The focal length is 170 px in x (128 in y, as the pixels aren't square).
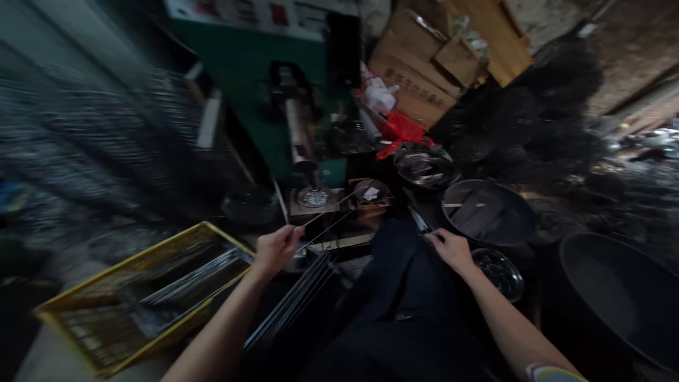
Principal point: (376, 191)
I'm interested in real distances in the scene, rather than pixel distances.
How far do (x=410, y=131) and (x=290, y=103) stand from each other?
647mm

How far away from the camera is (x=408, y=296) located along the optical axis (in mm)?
399

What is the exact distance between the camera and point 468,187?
85.4cm

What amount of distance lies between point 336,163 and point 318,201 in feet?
0.94

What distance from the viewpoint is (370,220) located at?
106.7 centimetres

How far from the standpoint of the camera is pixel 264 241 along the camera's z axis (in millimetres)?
305

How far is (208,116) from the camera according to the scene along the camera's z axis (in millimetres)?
387

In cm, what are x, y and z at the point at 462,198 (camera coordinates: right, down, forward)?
(42.4, 4.8, 82.1)

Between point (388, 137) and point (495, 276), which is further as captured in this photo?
point (388, 137)

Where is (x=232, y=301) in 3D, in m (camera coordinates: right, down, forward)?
(-0.232, 0.235, 0.266)

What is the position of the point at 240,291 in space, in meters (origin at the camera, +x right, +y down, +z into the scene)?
(-0.221, 0.218, 0.271)

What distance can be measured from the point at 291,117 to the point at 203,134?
7.65 inches

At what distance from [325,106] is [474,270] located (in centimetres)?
69.0

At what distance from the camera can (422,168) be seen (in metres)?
0.92

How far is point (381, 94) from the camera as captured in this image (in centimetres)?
62.0

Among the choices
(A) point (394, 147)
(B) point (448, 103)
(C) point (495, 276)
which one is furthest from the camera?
(B) point (448, 103)

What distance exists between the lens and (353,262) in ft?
3.05

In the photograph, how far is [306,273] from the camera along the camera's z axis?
1.491ft

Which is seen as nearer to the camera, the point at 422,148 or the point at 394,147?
the point at 394,147

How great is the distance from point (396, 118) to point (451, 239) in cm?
84.1

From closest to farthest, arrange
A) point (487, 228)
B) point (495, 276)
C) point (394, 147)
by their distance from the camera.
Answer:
1. point (495, 276)
2. point (487, 228)
3. point (394, 147)

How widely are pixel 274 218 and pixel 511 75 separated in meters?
1.77

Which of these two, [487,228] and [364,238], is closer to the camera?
[487,228]
